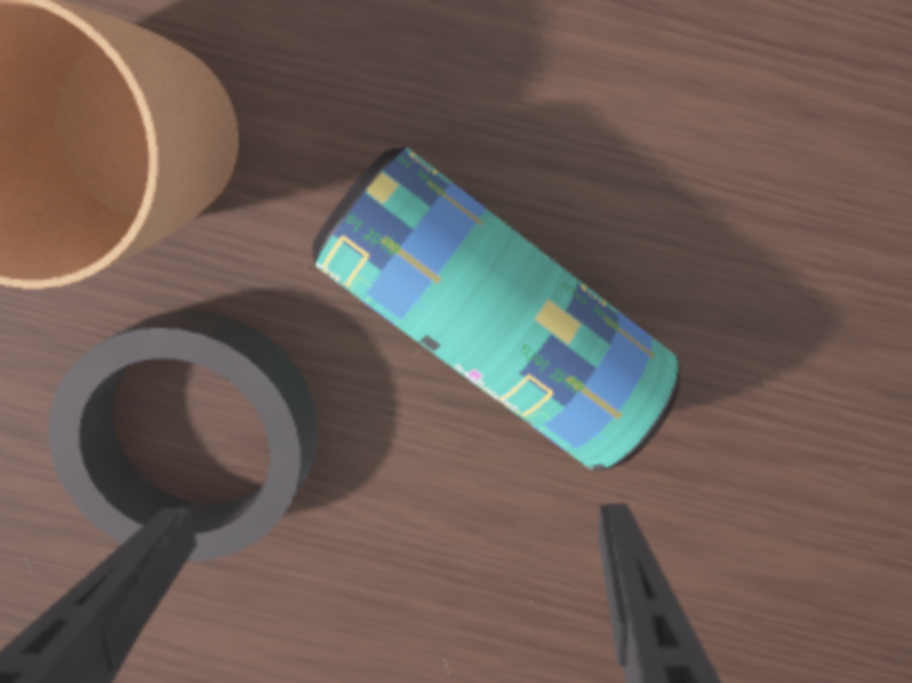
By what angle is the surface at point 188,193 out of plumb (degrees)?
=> 4 deg
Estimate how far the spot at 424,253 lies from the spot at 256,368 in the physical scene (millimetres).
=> 91mm
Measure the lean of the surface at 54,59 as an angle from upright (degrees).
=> 9 deg
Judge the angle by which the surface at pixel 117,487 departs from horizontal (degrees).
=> 90 deg
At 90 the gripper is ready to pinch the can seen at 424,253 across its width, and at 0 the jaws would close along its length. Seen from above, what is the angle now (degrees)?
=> 39 deg
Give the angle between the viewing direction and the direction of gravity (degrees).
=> 20 deg
